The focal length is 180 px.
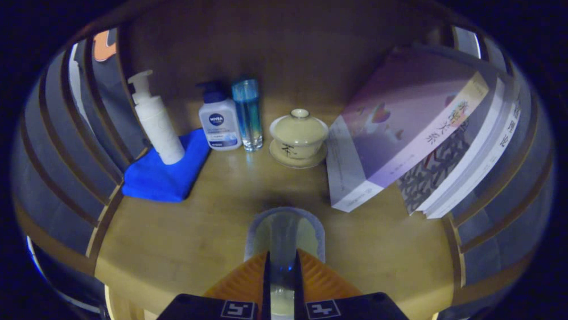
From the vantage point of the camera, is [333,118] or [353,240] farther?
[333,118]

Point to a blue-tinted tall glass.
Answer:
[247,114]

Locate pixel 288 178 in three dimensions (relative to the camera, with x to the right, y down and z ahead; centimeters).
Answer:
(0.6, 2.9, 24.9)

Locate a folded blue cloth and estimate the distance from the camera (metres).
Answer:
(167, 171), 0.234 metres

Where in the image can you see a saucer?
(299, 163)

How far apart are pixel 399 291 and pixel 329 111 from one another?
307mm

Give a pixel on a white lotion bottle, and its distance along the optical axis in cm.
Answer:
(218,120), 25.0 cm

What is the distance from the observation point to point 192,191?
22.9 cm

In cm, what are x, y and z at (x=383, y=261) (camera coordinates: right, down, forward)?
(11.4, 12.6, 15.1)

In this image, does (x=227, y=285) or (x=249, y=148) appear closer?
(x=227, y=285)

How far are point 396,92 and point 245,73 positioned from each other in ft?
0.672

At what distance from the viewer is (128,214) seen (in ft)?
0.616

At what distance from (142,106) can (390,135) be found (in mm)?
307

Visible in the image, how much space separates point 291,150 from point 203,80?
19.2 cm

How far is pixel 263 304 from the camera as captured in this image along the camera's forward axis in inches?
2.36

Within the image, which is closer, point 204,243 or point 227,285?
point 227,285

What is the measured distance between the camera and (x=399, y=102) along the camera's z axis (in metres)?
0.153

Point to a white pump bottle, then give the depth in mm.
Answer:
(157, 119), 212 mm

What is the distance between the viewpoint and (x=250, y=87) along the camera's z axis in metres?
0.211

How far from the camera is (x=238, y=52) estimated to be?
212mm

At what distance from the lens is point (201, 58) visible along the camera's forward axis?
215mm

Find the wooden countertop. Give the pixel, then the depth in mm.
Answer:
(185, 239), 173 mm

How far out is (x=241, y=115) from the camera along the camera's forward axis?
0.244m
